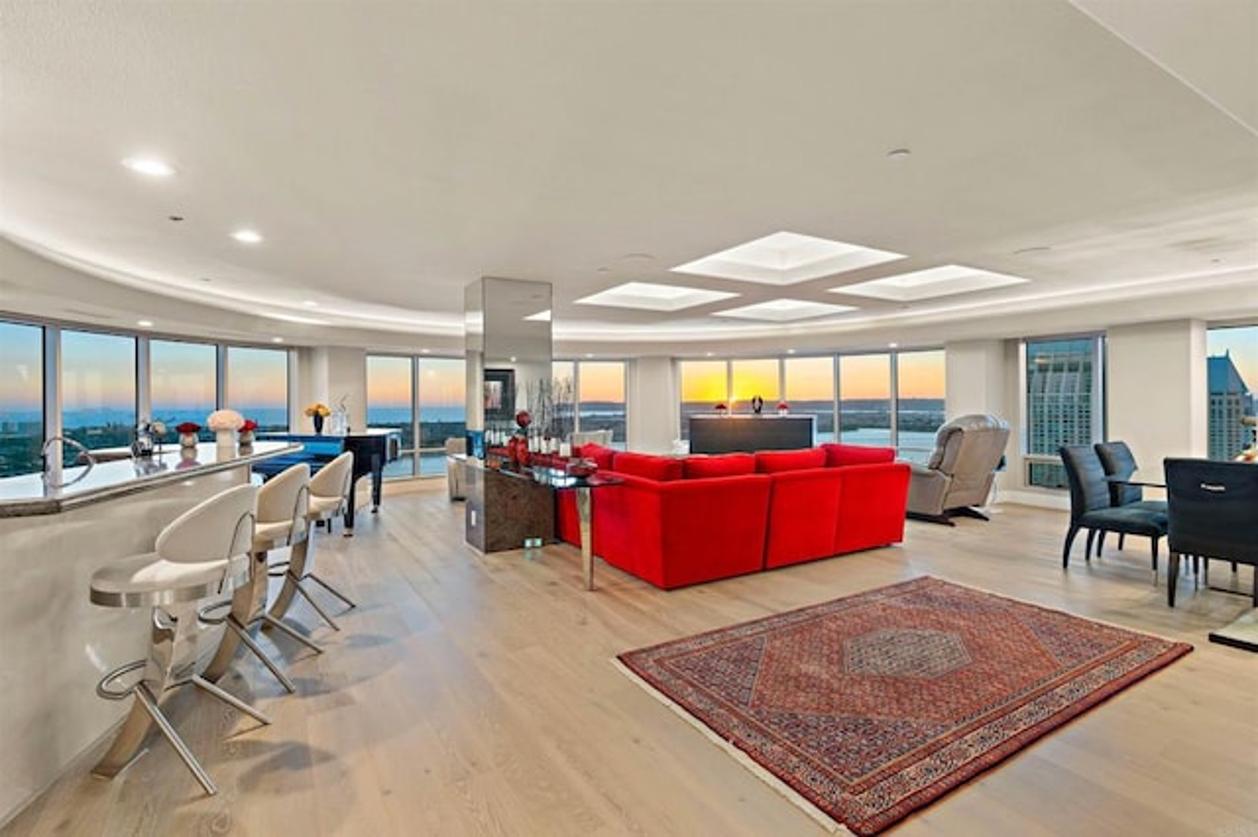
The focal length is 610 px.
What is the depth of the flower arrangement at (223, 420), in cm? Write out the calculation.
Edges: (206, 421), (245, 420)
Physical size ≈ 24.0 cm
Size in the image = √((245 − 206)² + (421 − 420)²) = 39 px
Distance = focal length × physical size ÷ size in the image = 610 × 24.0 ÷ 39 = 375.4 cm
